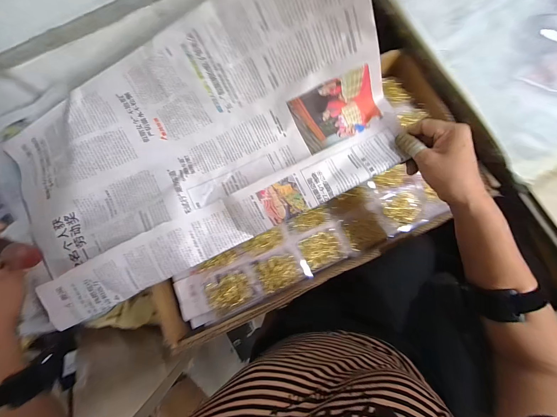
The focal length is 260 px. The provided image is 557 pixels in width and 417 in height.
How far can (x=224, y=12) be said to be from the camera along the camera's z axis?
0.294m

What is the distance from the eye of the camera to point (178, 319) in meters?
0.416

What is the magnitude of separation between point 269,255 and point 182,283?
0.499 ft

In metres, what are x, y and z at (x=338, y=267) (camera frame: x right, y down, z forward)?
(0.096, 0.094, 0.408)

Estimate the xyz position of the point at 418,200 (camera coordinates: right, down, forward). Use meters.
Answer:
(0.248, -0.014, 0.451)

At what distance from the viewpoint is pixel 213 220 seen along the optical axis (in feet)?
1.192

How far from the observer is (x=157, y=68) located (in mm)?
338

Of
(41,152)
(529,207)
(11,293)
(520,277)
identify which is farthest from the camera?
(529,207)

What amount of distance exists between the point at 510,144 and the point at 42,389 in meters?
0.794

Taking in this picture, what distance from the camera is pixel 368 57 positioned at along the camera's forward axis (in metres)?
0.314

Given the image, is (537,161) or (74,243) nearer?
(74,243)

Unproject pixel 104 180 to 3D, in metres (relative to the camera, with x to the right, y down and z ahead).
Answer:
(-0.246, -0.039, 0.362)

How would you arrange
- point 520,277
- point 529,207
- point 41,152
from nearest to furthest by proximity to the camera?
point 520,277 → point 41,152 → point 529,207

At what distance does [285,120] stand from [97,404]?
75.5cm

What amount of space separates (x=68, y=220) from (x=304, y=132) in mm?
353

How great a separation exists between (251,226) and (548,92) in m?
0.535

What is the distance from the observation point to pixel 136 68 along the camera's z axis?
34.3 cm

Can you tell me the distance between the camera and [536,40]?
0.438 meters

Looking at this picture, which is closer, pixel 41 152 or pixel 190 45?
pixel 190 45

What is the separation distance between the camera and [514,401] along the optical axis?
28.6cm

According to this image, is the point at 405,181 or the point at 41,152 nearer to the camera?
the point at 41,152

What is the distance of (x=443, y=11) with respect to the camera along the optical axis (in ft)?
1.516

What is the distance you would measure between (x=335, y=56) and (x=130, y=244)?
0.354 meters
